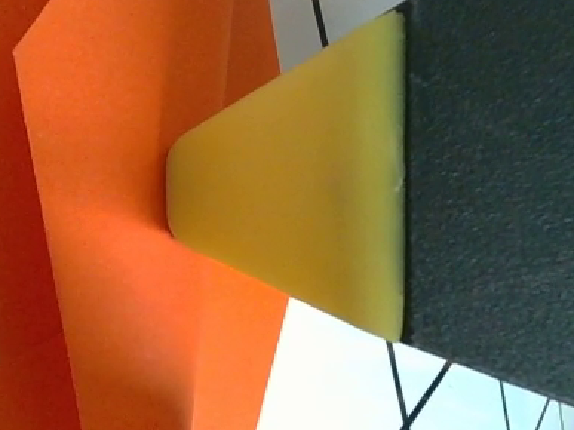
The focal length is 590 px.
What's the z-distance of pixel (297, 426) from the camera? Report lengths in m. 0.154 meters
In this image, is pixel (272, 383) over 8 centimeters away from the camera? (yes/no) Yes
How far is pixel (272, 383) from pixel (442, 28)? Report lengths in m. 0.106 meters
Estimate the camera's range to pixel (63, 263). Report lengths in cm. 9.3 centimeters
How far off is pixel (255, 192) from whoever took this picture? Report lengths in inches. 3.1 inches
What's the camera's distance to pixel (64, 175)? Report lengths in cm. 9.3 centimeters
